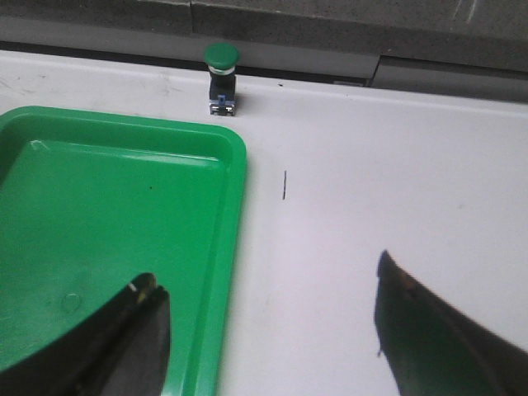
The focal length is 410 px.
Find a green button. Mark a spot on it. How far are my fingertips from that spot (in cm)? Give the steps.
Where the fingertips would meet: at (271, 299), depth ≈ 11.7 cm
Green button: at (220, 55), depth ≈ 43.4 cm
Forward = object depth - fingertip depth = 43.4 - 11.7 = 31.7 cm
Right of the fingertips ≈ -4.6 cm
Down from the fingertips ≈ -17.3 cm
Straight-line distance = √(forward² + right² + down²) = √(31.7² + (-4.6)² + (-17.3)²) = 36.4 cm
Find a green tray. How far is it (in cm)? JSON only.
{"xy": [110, 198], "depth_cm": 40.7}
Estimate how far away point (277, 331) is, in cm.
34.5
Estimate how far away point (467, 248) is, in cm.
40.3
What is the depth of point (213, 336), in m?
0.310
